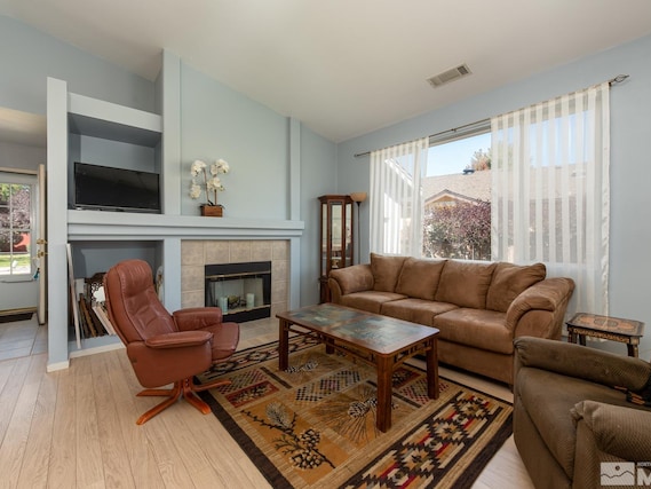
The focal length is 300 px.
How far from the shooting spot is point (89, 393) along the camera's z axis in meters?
2.20

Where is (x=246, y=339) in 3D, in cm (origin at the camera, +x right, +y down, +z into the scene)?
(-89, 107, 335)

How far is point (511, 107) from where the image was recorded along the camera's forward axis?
301cm

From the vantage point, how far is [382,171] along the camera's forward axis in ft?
14.0

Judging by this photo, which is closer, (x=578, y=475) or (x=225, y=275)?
(x=578, y=475)

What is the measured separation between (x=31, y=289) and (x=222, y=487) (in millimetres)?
4743

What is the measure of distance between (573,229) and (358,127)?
2949 millimetres

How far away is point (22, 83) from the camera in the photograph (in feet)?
9.98

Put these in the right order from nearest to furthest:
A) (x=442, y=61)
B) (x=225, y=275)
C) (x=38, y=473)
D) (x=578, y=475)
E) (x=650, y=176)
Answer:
(x=578, y=475) < (x=38, y=473) < (x=650, y=176) < (x=442, y=61) < (x=225, y=275)

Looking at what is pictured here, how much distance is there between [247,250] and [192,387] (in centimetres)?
211

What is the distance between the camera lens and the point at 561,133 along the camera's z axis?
2.68 metres

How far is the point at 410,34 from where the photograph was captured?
101 inches

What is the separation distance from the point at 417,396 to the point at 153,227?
2996 millimetres

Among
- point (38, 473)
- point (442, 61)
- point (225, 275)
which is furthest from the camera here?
point (225, 275)

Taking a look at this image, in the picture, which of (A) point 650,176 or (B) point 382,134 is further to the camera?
(B) point 382,134

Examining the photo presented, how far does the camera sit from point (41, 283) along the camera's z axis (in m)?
3.66

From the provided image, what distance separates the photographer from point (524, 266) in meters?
2.77

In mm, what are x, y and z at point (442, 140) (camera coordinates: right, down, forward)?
(1443, -1286, 3642)

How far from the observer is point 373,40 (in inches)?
106

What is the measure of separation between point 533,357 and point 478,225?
7.27 ft

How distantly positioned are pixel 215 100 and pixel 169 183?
1.24 m

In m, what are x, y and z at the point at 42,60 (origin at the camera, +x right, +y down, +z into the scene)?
(-2.98, -1.94, 3.17)

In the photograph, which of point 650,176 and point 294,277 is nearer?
point 650,176
